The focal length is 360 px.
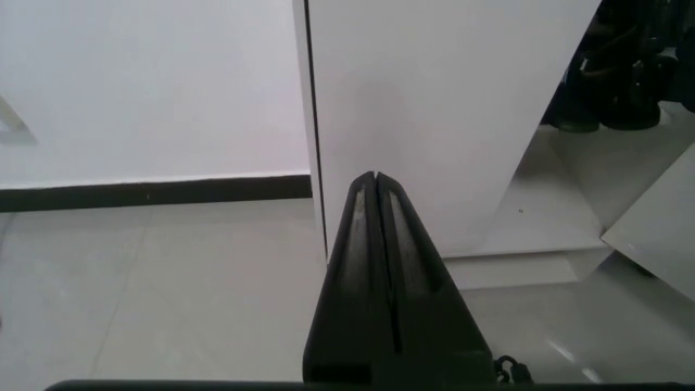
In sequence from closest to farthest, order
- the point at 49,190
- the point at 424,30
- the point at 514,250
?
the point at 424,30 → the point at 514,250 → the point at 49,190

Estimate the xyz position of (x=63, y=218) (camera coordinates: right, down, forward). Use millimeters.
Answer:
(-494, 32, 616)

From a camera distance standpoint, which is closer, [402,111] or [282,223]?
[402,111]

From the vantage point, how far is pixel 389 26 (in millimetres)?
236

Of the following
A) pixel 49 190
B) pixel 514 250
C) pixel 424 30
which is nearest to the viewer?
pixel 424 30

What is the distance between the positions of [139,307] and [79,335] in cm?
8.4

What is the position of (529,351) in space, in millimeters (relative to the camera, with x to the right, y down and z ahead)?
(264, 216, 500)

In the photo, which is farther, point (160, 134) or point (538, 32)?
point (160, 134)

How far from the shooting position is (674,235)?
38.4 cm

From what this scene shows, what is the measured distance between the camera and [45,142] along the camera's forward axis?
530 millimetres

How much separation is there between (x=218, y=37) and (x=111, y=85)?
0.17m

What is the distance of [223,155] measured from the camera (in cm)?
56.9

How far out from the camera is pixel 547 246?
0.46 m

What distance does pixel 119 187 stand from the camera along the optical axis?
58.9 centimetres

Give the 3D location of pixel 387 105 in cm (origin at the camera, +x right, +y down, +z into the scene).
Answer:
(3.4, -7.5, 28.2)

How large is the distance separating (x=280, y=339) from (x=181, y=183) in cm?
30.5

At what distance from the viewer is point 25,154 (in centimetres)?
54.3

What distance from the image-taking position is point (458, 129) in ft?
1.00

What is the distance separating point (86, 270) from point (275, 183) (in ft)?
1.08

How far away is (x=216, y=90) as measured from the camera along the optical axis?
48.9cm

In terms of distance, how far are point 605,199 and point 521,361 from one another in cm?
24.8

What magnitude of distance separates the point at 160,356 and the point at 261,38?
449 millimetres

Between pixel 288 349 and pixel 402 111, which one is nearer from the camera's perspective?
pixel 402 111
